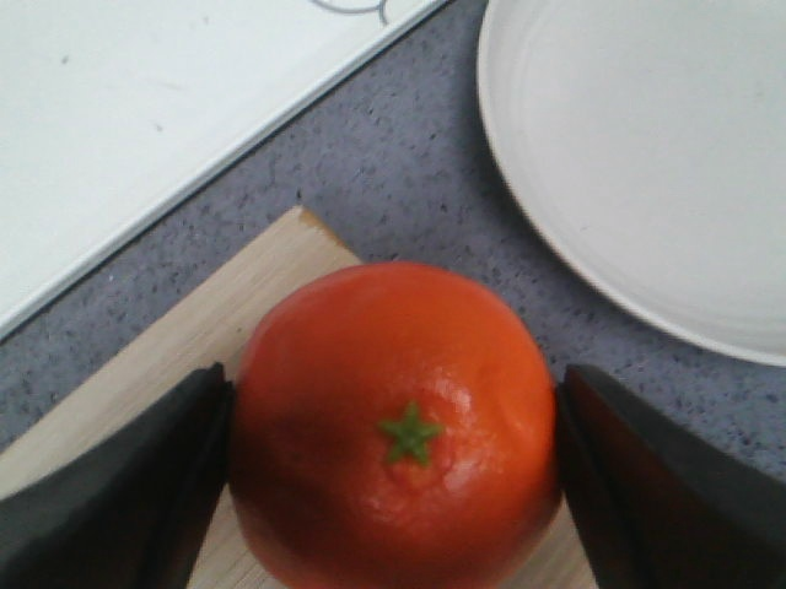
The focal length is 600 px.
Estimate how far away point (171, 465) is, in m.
0.090
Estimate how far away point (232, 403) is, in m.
0.114
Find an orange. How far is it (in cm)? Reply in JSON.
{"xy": [391, 453], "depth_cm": 9.4}
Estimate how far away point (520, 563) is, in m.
0.107
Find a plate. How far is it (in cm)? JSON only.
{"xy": [634, 115], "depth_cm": 22.8}
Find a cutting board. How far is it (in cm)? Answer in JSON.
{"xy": [205, 330], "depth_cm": 18.1}
